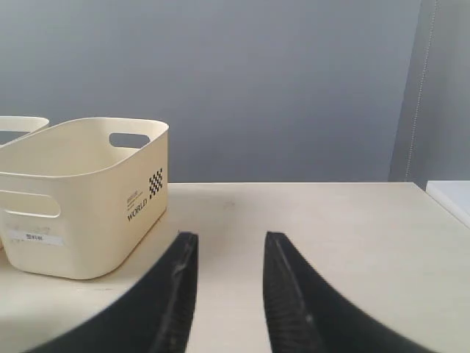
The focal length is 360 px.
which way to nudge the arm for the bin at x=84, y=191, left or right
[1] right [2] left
2
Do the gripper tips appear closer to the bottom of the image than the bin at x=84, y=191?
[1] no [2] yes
2
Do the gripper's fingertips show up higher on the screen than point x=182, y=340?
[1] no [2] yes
2
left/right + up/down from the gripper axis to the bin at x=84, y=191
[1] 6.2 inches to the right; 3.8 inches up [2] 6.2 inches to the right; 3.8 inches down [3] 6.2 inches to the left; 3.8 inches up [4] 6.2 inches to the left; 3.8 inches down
4
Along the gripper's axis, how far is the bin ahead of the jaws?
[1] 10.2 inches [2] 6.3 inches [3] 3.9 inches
1
